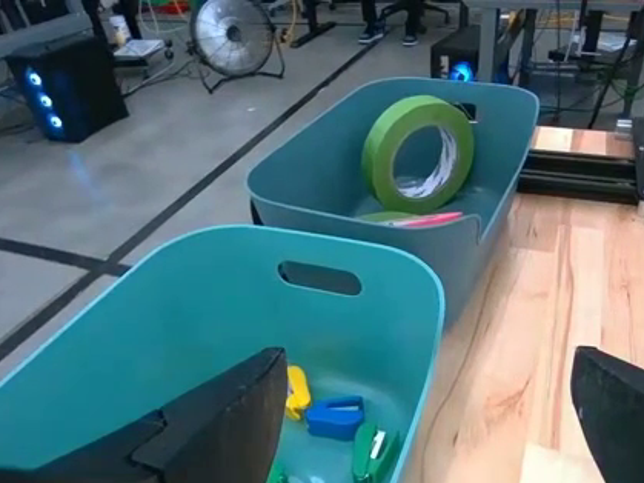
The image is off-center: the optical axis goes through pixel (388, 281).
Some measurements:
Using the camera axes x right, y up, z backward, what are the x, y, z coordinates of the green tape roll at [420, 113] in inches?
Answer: (1.2, 6.3, -18.5)
